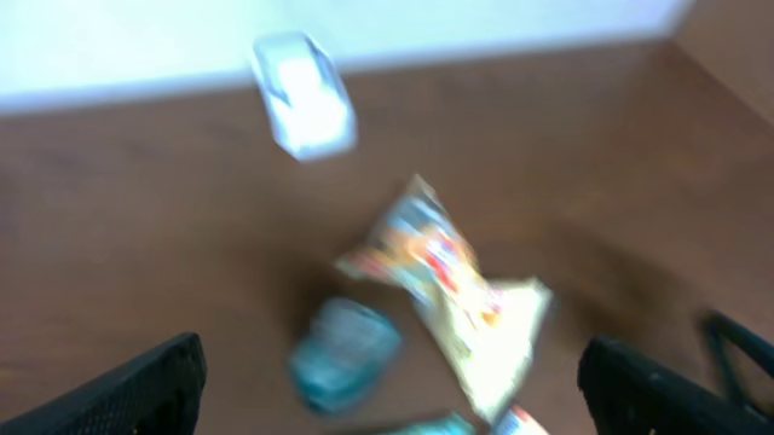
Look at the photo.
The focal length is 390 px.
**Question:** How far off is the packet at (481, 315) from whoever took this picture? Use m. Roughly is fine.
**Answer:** 0.36 m

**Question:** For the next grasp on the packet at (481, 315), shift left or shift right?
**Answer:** right

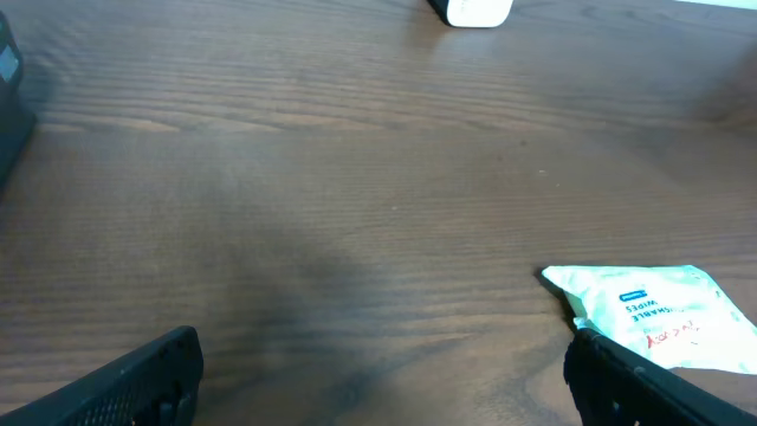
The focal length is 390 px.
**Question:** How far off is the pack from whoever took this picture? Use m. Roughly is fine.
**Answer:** 0.23 m

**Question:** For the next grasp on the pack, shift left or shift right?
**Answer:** right

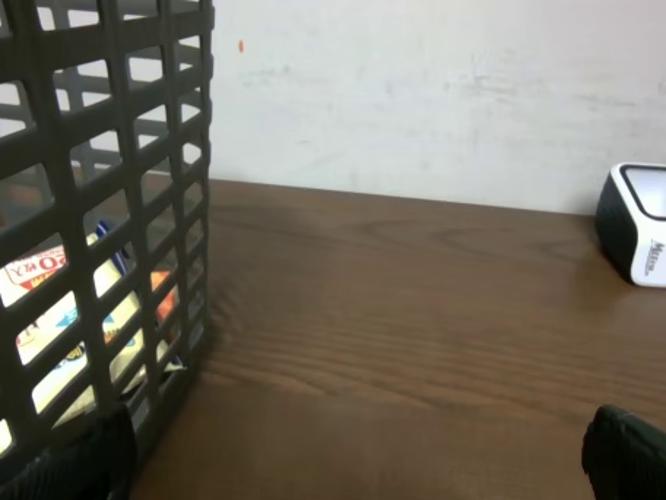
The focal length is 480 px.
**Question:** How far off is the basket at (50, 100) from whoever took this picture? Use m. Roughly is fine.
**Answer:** 0.13 m

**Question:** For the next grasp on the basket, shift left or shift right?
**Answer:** left

